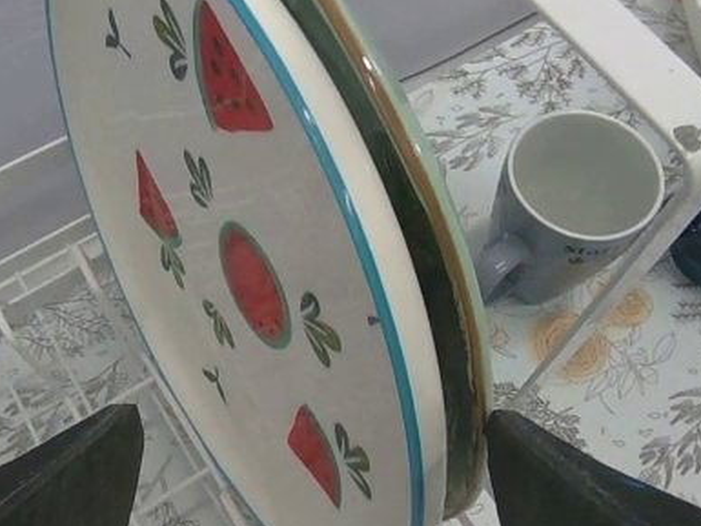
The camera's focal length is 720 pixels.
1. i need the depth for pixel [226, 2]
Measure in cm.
13.7 cm.
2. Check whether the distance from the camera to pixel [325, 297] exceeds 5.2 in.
Yes.
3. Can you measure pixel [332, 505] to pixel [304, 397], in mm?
36 mm.
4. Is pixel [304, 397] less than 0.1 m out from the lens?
No.
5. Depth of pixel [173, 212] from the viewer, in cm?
23.0 cm.
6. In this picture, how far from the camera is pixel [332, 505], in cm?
20.8 cm.
